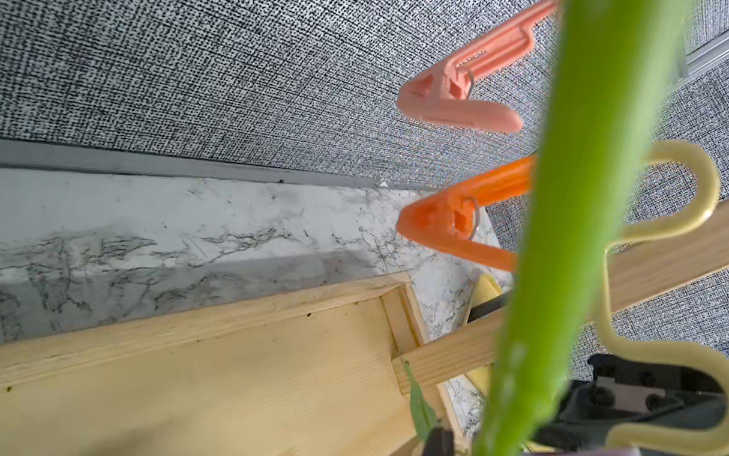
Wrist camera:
Query: Could you estimate how far the point at [56, 321] is from the camera?
(A) 27.6 inches (B) 13.8 inches (C) 55.2 inches (D) 6.9 inches
Result: (B) 13.8 inches
Query: please estimate depth for the point at [715, 308]
(A) 51.7 inches (B) 107.3 inches (C) 24.9 inches
Result: (C) 24.9 inches
Query: Depth to the point at [338, 53], please.
(A) 9.0 inches (B) 17.2 inches
Result: (B) 17.2 inches
Query: I'd like the distance from the camera to the point at [351, 361].
(A) 19.2 inches (B) 11.5 inches (C) 32.0 inches
Result: (A) 19.2 inches
Query: Depth check: which is nearer the camera, the point at [284, 196] or the point at [23, 111]?
(A) the point at [23, 111] (B) the point at [284, 196]
Result: (A) the point at [23, 111]
